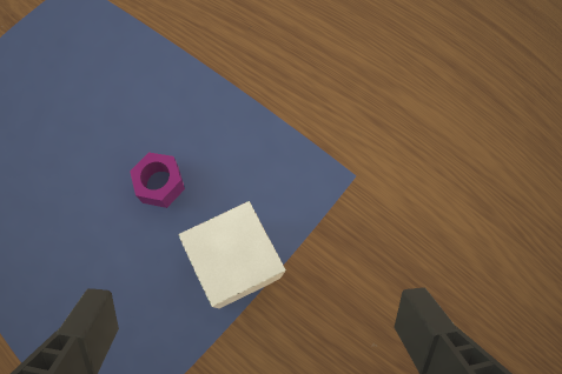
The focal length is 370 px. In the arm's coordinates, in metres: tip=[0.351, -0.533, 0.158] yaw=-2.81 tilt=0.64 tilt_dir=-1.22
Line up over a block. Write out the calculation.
Block: at (232, 255)
Going straight down, the gripper lands at: (256, 316)
Error right in the picture ≈ -0.011 m
Error up in the picture ≈ 0.026 m
Picture right, in the arm's axes = (cos(yaw), sin(yaw)) = (cos(-2.81), sin(-2.81)) = (-0.946, -0.326)
Picture up, in the arm's axes = (-sin(yaw), cos(yaw)) = (0.326, -0.946)
Move = error right × picture right + error up × picture up = -0.011 × (-0.946, -0.326) + 0.026 × (0.326, -0.946) = (0.019, -0.021) m
New position = tip + move = (0.351, -0.533) + (0.019, -0.021) = (0.370, -0.554) m
Length of the move = √(0.019² + (-0.021)²) = 0.028 m
Lined up to begin with (within 0.02 m)? 0.028 ≥ 0.02, so no
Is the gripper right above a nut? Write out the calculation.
Nut: at (150, 169)
Going straight down, the gripper lands at: (256, 316)
Error right in the picture ≈ -0.060 m
Error up in the picture ≈ 0.079 m
Picture right, in the arm's axes = (cos(yaw), sin(yaw)) = (cos(-2.81), sin(-2.81)) = (-0.946, -0.326)
Picture up, in the arm's axes = (-sin(yaw), cos(yaw)) = (0.326, -0.946)
Move = error right × picture right + error up × picture up = -0.060 × (-0.946, -0.326) + 0.079 × (0.326, -0.946) = (0.083, -0.055) m
New position = tip + move = (0.351, -0.533) + (0.083, -0.055) = (0.434, -0.588) m
Length of the move = √(0.083² + (-0.055)²) = 0.100 m
Lined up (within 0.02 m)? 0.100 ≥ 0.02, so no
